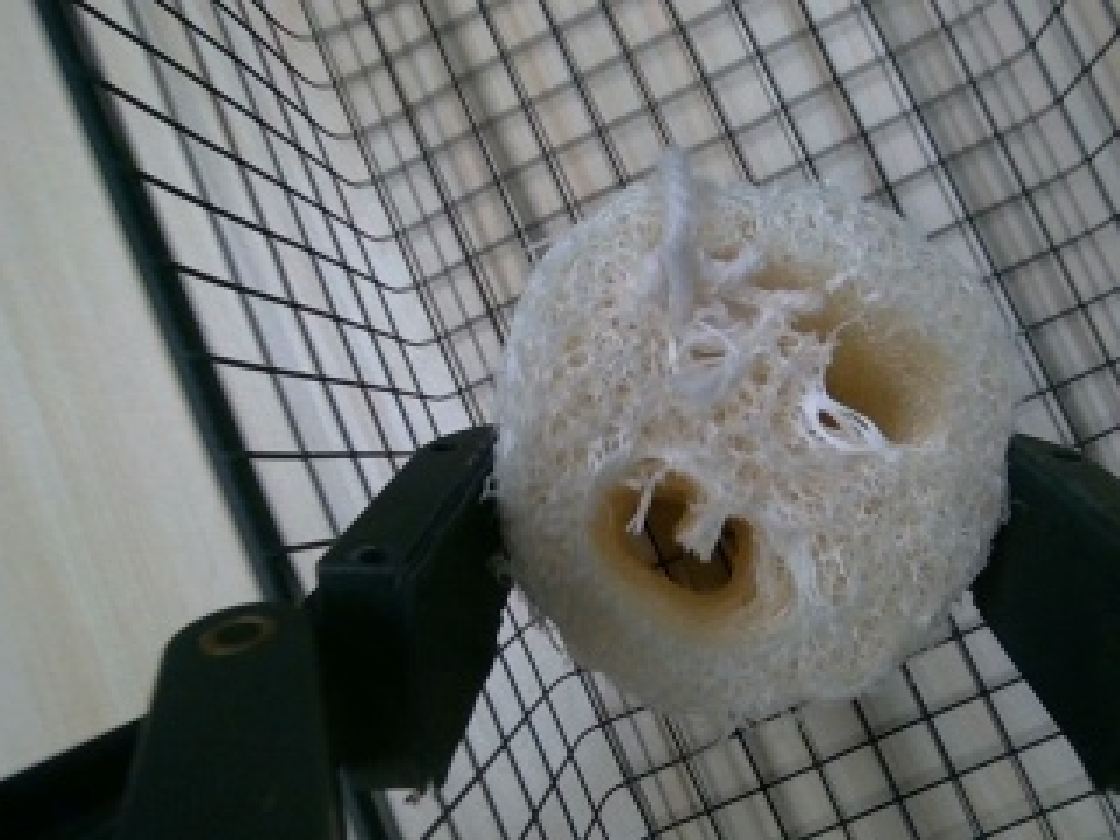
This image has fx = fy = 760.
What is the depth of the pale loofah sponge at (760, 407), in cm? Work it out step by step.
Actual span ≈ 5.0 cm
Edges: (691, 708), (812, 186)
Span in pixels = √((812 − 691)² + (708 − 186)²) = 536 px
Distance = focal length × actual span ÷ span in pixels = 760 × 5.0 ÷ 536 = 7.1 cm
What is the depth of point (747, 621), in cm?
7.1
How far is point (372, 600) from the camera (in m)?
0.065
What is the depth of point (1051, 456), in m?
0.083
